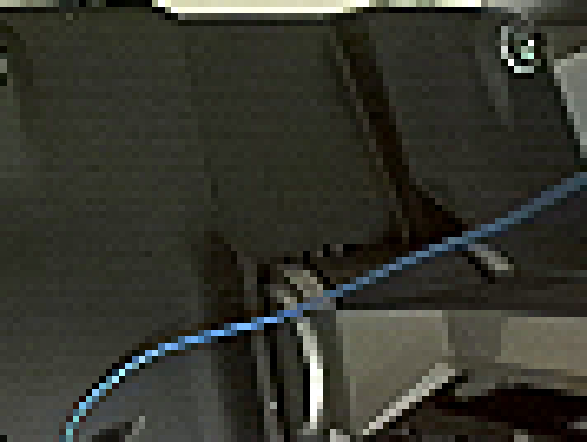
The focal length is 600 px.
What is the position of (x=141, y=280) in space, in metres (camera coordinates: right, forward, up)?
(-0.108, 0.420, -0.042)

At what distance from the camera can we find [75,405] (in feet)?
1.271

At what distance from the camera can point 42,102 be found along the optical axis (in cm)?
42.4

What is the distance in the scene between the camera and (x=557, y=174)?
643mm

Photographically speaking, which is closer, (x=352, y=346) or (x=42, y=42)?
(x=352, y=346)

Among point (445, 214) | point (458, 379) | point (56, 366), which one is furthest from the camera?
point (445, 214)

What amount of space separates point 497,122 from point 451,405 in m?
0.365

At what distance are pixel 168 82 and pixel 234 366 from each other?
22.3 cm

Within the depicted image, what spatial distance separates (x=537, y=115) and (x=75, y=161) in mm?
473

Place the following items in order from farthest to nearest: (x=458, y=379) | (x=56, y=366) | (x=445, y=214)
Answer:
(x=445, y=214), (x=56, y=366), (x=458, y=379)

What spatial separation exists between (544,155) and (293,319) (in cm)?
38.4

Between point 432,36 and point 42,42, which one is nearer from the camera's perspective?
point 42,42

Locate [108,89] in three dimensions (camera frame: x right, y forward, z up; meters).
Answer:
(-0.142, 0.445, 0.102)

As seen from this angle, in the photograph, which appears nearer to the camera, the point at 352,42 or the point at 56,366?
the point at 56,366

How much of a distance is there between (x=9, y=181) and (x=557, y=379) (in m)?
0.351

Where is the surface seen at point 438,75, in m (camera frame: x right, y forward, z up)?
(0.140, 0.601, 0.143)

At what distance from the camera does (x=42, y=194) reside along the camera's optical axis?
411 mm

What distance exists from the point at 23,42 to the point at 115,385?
0.853 feet

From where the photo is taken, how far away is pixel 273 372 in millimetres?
406

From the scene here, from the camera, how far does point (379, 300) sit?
15.90 inches

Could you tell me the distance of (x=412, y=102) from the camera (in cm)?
57.7

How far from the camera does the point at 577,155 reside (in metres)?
0.659

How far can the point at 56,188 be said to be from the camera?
1.362 feet
